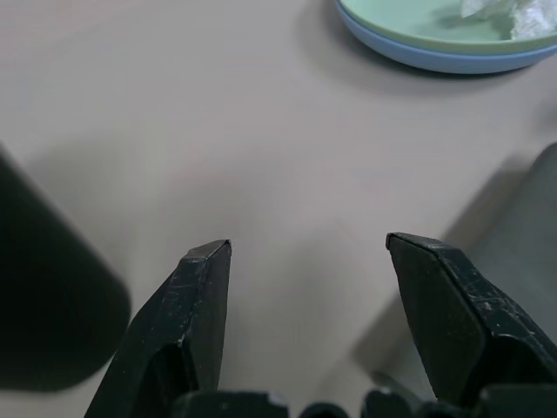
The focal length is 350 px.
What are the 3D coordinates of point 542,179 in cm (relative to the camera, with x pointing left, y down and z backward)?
(-14.9, -1.7, -19.1)

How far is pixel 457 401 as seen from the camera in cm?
6.7

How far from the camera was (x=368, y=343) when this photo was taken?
146 mm

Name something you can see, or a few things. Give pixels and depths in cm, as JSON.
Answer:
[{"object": "light blue plate", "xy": [436, 58], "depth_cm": 22.4}]

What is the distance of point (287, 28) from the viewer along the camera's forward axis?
312 mm

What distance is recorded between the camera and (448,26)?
0.277 m

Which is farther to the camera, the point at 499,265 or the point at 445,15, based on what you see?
the point at 445,15

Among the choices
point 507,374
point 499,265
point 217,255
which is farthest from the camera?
point 499,265

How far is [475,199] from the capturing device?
7.36 inches

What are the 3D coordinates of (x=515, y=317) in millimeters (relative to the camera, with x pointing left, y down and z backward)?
(-44, 20, -63)

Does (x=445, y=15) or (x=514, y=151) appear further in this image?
(x=445, y=15)

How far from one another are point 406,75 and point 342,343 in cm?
20.4

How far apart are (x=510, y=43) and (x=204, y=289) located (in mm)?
250

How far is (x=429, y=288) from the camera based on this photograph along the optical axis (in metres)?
0.079

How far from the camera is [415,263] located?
87 mm

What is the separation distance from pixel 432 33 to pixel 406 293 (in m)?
0.262

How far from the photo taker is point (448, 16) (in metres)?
0.285
